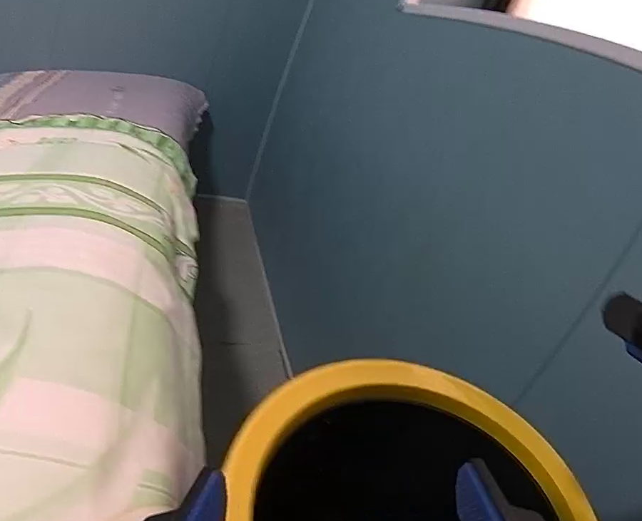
### I want the one farther from the camera, pixel (53, 243) or pixel (503, 11).
pixel (503, 11)

### I want the one farther from the camera, pixel (13, 352) or pixel (571, 18).
pixel (571, 18)

### I want the one farther from the camera, pixel (30, 238) or pixel (75, 153).
pixel (75, 153)

